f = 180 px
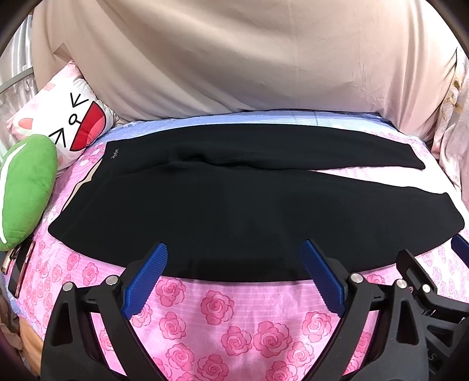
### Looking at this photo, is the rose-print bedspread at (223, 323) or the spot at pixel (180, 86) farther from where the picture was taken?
the spot at pixel (180, 86)

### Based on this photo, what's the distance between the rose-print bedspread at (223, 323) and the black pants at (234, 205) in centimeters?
16 centimetres

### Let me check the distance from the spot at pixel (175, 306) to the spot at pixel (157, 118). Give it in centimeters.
58 centimetres

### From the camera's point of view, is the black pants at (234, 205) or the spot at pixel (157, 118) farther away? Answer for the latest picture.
the spot at pixel (157, 118)

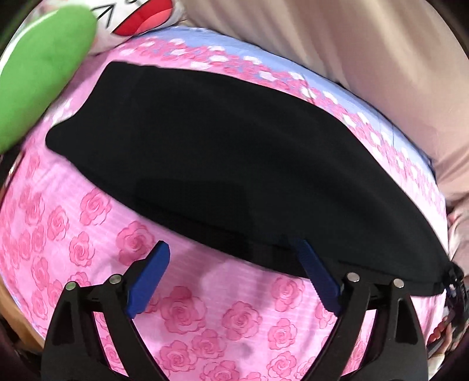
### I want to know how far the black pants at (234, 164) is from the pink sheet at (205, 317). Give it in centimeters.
13 centimetres

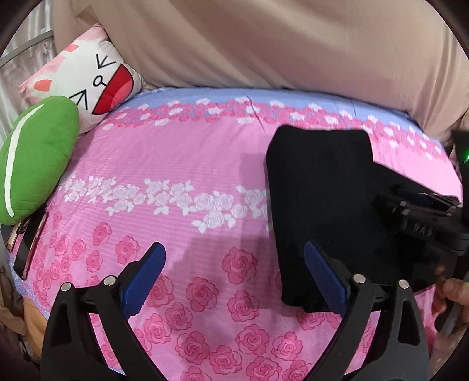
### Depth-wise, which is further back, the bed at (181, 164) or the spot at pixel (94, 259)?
the bed at (181, 164)

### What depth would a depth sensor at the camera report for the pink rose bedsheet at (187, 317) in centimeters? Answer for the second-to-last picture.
11 centimetres

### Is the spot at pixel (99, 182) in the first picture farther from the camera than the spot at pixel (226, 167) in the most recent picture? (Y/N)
Y

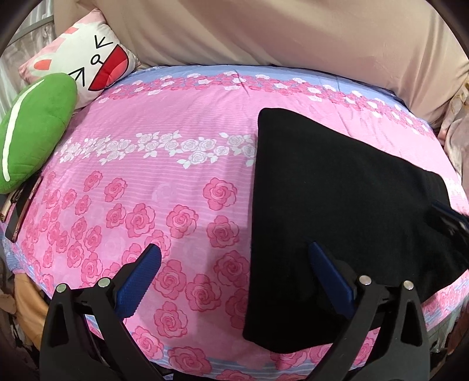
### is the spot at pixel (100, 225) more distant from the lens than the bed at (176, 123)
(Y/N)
N

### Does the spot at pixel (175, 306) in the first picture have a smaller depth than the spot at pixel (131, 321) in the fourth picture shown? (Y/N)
N

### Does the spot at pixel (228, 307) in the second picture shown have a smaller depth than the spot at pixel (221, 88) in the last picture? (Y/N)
Y

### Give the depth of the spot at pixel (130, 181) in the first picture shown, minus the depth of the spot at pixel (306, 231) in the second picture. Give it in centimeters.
15 centimetres

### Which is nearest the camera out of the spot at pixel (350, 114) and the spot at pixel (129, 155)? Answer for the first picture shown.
the spot at pixel (129, 155)

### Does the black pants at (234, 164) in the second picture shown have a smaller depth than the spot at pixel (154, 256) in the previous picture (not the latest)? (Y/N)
N

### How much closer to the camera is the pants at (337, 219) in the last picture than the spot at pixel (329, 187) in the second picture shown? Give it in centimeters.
4 centimetres

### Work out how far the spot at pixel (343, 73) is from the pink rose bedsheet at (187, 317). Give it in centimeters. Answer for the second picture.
53 centimetres

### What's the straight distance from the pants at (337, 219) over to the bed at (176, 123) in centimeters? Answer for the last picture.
27 centimetres

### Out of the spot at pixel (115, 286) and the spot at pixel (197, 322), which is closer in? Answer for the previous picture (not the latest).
the spot at pixel (115, 286)

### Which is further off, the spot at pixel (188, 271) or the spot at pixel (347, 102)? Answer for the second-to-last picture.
the spot at pixel (347, 102)

